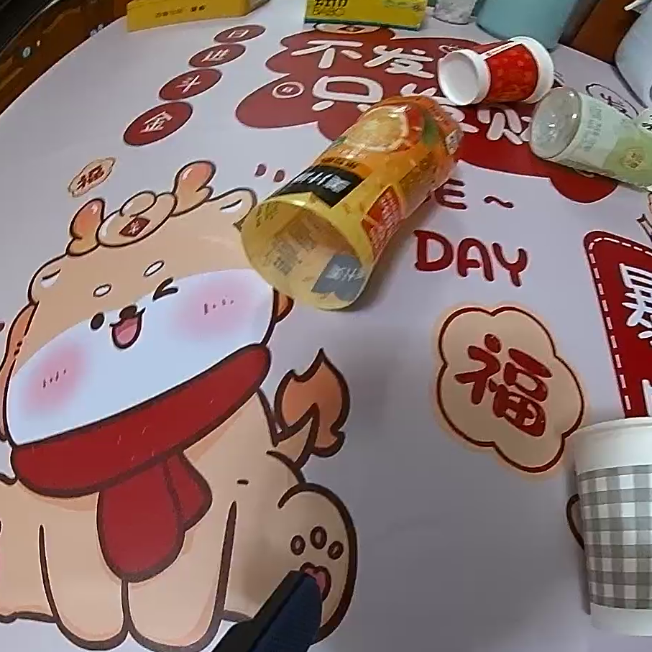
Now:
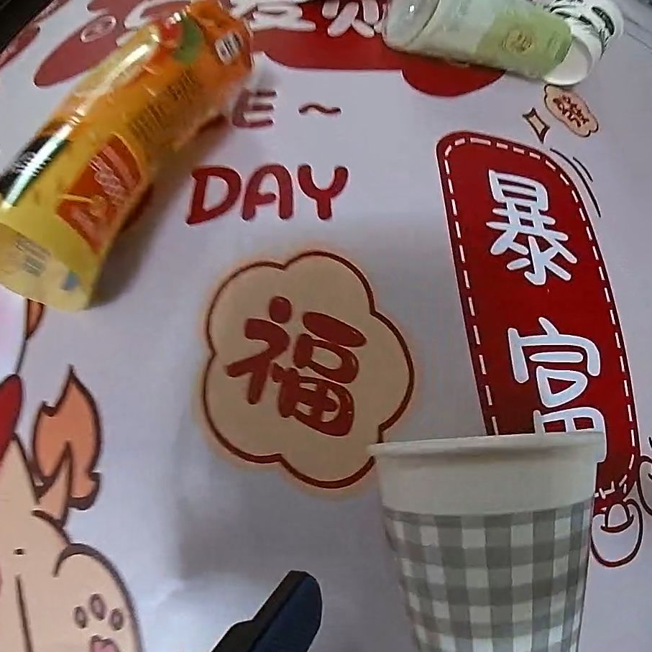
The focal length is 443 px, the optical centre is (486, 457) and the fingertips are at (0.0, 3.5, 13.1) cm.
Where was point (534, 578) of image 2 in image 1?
out of view
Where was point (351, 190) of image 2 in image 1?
[530, 267]
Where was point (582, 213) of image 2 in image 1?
out of view
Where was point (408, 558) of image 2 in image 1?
[605, 501]
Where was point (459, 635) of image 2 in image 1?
[641, 556]
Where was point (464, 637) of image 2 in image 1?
[644, 558]
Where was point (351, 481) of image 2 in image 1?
[544, 469]
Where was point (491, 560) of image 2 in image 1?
out of view
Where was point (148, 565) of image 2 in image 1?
[379, 509]
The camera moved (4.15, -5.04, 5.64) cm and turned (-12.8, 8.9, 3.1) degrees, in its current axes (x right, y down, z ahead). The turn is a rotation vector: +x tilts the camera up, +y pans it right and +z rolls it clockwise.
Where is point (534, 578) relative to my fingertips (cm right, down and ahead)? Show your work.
Same point in image 1: out of view, so can't triangulate
Depth: about 11.1 cm
Right of the camera = (x - centre x) * depth / focal length = (534 - 486) * 11.1 / 443 = 1.2 cm
Down from the camera = (y - centre y) * depth / focal length = (578 - 457) * 11.1 / 443 = 3.0 cm
Offset = (right, down, depth) - fingertips = (1.2, 3.0, 11.1) - (0.0, 3.5, 13.1) = (1.2, -0.5, -2.0) cm
Between the fingers? yes
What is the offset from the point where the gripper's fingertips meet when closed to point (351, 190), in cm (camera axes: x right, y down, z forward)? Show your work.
Same point in image 1: (530, 267)
Lens distortion: too large to triangulate
Depth: about 16.1 cm
Right of the camera: about -5.9 cm
Down from the camera: about -11.6 cm
Offset = (right, down, depth) - fingertips = (-5.9, -11.6, 16.1) - (0.0, 3.5, 13.1) = (-5.9, -15.1, 3.0) cm
Between the fingers? no
